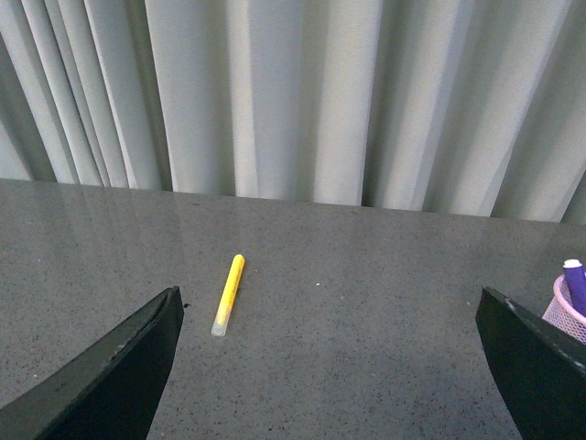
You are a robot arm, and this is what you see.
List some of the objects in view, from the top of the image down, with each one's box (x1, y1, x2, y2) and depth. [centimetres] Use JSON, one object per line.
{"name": "white curtain", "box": [0, 0, 586, 224], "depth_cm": 59.3}
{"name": "yellow marker", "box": [212, 255, 245, 336], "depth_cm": 42.8}
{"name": "purple marker", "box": [563, 259, 586, 317], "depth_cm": 33.9}
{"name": "pink mesh cup", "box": [543, 275, 586, 345], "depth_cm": 34.5}

